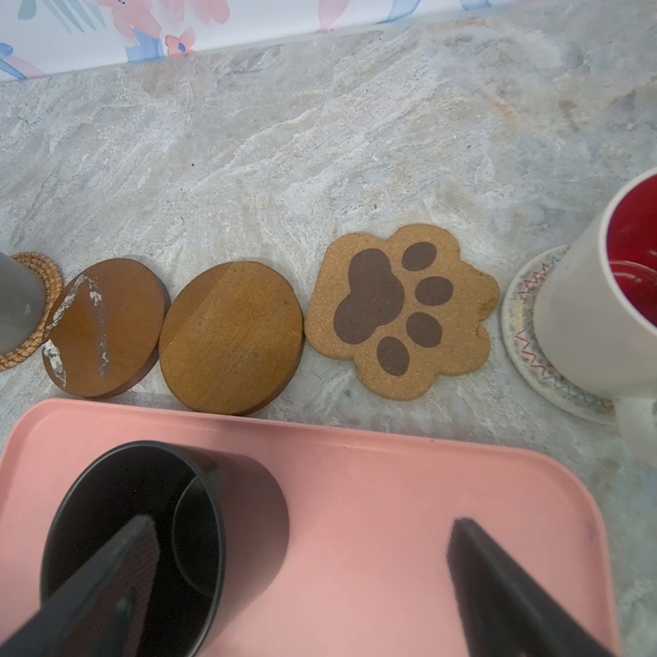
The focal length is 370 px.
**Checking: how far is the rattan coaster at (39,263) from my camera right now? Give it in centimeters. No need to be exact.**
34

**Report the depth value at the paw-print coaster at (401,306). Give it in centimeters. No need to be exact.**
25

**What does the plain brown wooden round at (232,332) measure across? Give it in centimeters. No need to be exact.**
11

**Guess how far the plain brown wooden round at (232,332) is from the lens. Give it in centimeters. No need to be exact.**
26

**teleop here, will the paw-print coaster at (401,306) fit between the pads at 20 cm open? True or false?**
True.

